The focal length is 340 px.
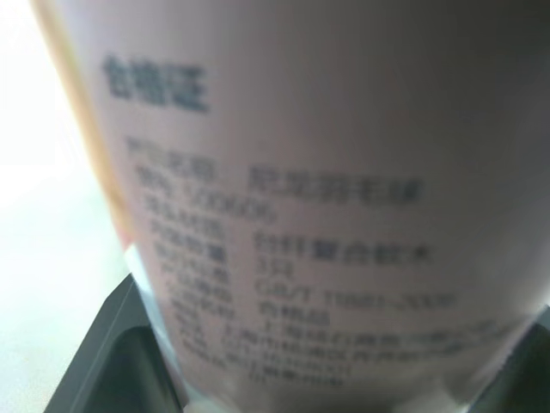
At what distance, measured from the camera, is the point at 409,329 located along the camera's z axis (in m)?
0.055

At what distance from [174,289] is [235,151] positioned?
3.1cm

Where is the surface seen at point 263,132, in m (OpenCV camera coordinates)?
(-0.002, -0.009, 0.042)

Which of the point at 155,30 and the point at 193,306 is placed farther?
the point at 193,306

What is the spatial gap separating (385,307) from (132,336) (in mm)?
46

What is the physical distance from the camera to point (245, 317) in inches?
2.27

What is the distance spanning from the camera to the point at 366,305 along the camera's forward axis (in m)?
0.052

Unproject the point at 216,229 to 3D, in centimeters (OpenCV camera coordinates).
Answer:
(-0.9, 0.4, 5.0)

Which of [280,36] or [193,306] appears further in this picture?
[193,306]

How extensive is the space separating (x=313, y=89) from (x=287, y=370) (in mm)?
49

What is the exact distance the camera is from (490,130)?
40 millimetres

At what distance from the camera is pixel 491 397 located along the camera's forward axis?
66 mm

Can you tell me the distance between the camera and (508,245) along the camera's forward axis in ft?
0.159

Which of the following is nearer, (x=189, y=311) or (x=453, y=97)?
(x=453, y=97)

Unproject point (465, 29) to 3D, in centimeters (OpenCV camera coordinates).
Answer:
(2.0, -1.9, 3.6)

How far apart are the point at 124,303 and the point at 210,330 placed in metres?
0.018

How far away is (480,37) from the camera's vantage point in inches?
1.42

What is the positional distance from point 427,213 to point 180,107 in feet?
0.115

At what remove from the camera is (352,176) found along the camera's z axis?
1.68 inches

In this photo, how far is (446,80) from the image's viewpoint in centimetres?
3.8

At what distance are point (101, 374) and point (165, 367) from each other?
0.013 meters
